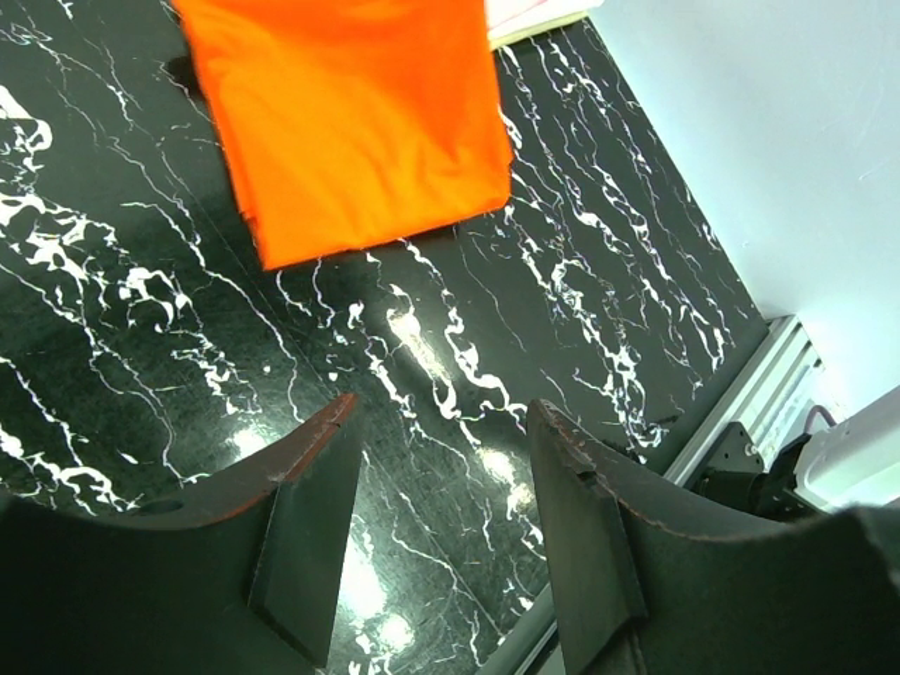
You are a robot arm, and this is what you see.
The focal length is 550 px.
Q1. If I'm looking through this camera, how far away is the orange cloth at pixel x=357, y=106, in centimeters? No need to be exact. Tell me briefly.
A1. The orange cloth is at a depth of 42 centimeters.

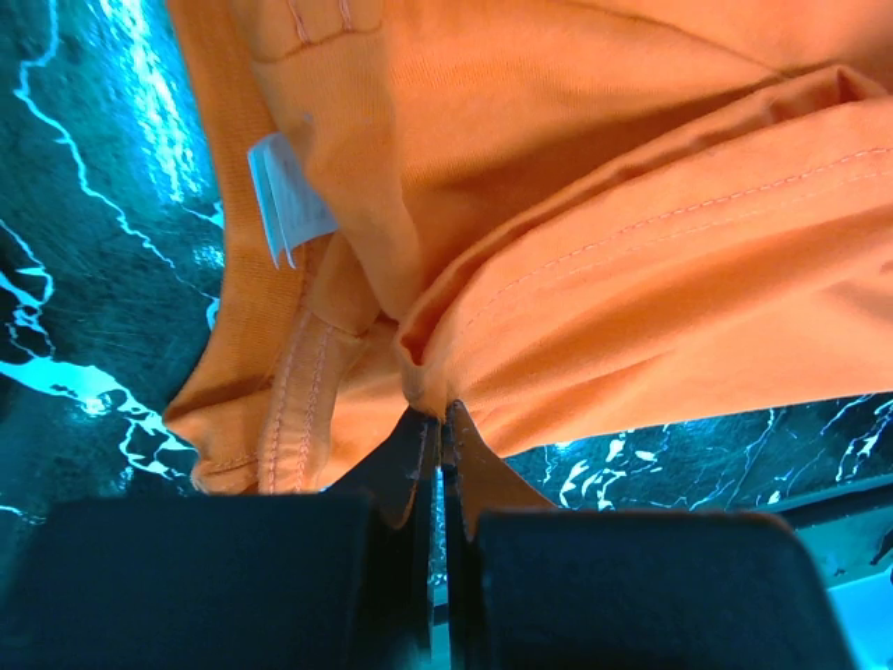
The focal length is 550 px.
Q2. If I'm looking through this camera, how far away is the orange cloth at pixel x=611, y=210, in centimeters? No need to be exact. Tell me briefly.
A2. The orange cloth is at a depth of 13 centimeters.

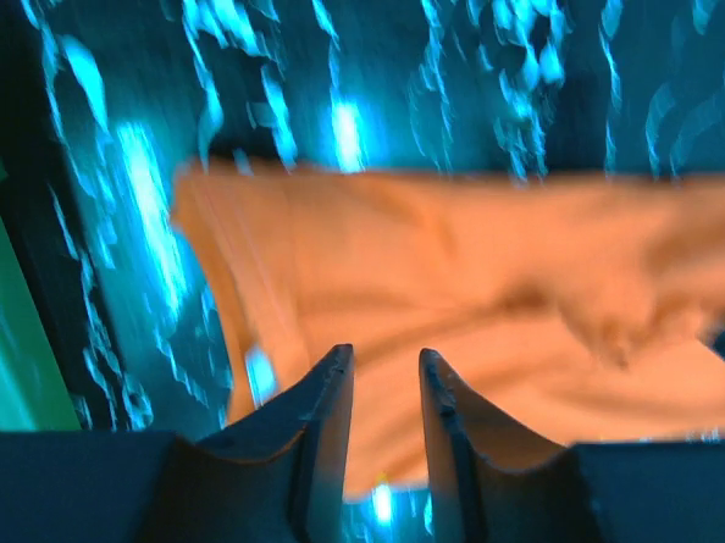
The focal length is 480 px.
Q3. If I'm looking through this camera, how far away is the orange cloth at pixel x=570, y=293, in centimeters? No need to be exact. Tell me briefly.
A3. The orange cloth is at a depth of 27 centimeters.

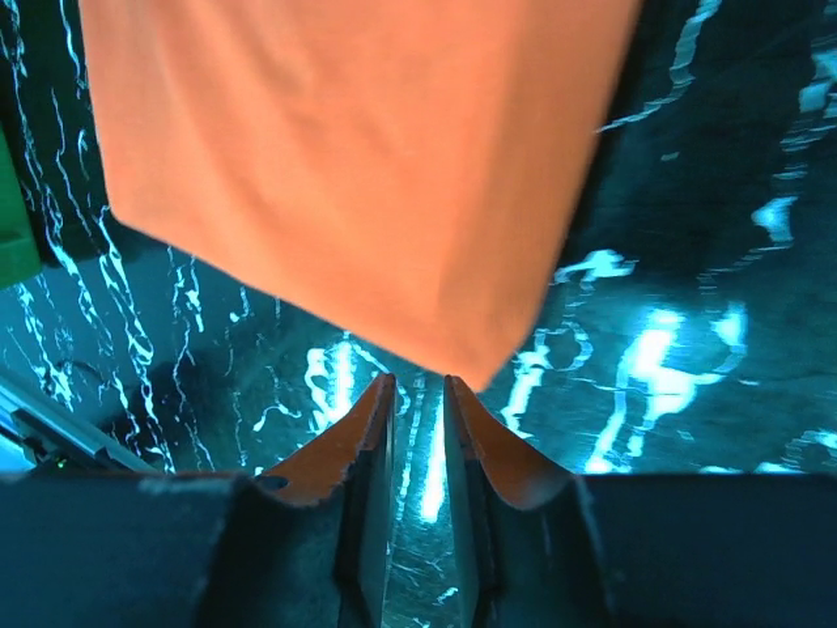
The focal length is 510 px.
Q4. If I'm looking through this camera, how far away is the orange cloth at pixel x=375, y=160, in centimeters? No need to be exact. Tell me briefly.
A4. The orange cloth is at a depth of 16 centimeters.

